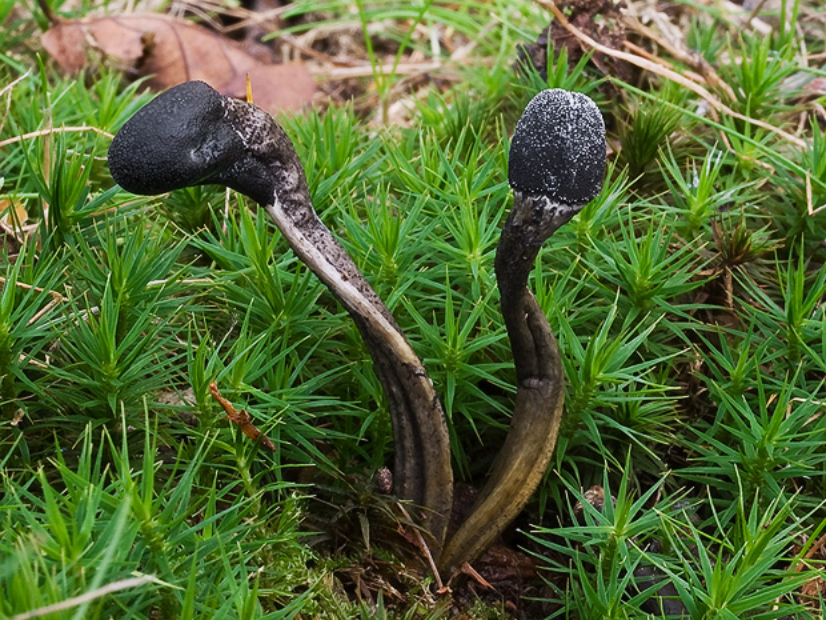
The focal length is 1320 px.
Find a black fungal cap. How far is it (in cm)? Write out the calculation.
Location: (175, 142)
Endpoints: (112, 174), (224, 116)
Size in the image = √((224 − 112)² + (174 − 116)²) = 126 px
Actual size ≈ 1.8 cm
Depth = focal length × actual size / size in the image = 1320 × 1.8 / 126 = 18.9 cm
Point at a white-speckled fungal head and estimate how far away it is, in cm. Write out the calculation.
Location: (558, 148)
Endpoints: (554, 202), (562, 90)
Size in the image = √((562 − 554)² + (202 − 90)²) = 112 px
Actual size ≈ 1.7 cm
Depth = focal length × actual size / size in the image = 1320 × 1.7 / 112 = 20.0 cm
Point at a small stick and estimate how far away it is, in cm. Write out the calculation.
Location: (241, 419)
Endpoints: (209, 387), (273, 451)
Size in the image = √((273 − 209)² + (451 − 387)²) = 91 px
Actual size ≈ 1.5 cm
Depth = focal length × actual size / size in the image = 1320 × 1.5 / 91 = 21.8 cm
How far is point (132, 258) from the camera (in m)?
0.235
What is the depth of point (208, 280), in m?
0.247
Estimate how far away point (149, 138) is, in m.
0.191
